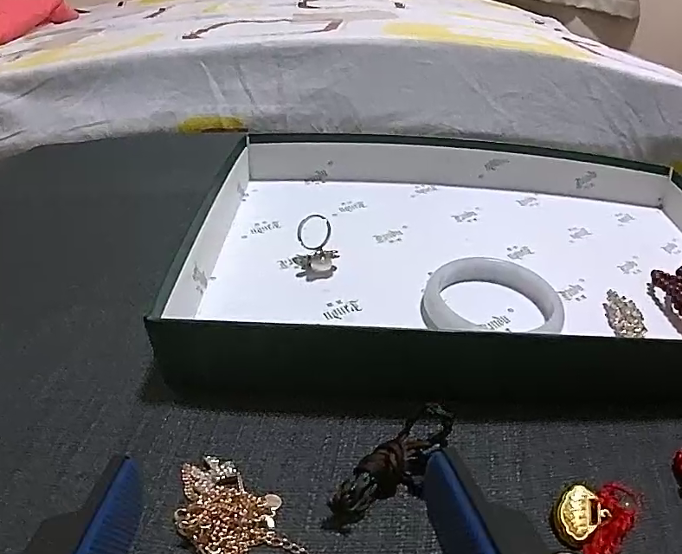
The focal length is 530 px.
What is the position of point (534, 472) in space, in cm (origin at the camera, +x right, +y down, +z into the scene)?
(7.1, 6.8, 17.2)

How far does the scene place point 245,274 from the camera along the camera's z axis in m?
0.268

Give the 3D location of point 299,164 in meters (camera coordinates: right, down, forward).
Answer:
(-0.028, -0.078, 0.363)

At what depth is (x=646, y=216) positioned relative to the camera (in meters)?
0.349

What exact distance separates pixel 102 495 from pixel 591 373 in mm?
175

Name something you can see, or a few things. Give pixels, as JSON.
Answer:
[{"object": "gold chain necklace", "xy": [232, 515]}, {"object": "dark knotted cord charm", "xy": [379, 480]}]

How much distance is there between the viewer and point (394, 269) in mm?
276

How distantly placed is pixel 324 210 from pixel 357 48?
0.295m

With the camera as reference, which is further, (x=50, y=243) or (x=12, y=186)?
(x=12, y=186)

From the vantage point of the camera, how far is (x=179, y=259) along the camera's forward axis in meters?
0.231

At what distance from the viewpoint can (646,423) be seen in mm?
191

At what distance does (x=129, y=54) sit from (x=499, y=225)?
0.477 meters

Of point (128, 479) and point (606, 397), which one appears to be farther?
point (606, 397)

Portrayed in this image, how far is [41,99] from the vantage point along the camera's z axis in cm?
55.8

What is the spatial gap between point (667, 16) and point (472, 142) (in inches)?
80.01

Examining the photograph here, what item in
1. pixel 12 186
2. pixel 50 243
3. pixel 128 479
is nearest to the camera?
pixel 128 479

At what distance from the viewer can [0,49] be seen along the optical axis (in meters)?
0.932

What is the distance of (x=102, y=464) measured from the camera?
0.169 m
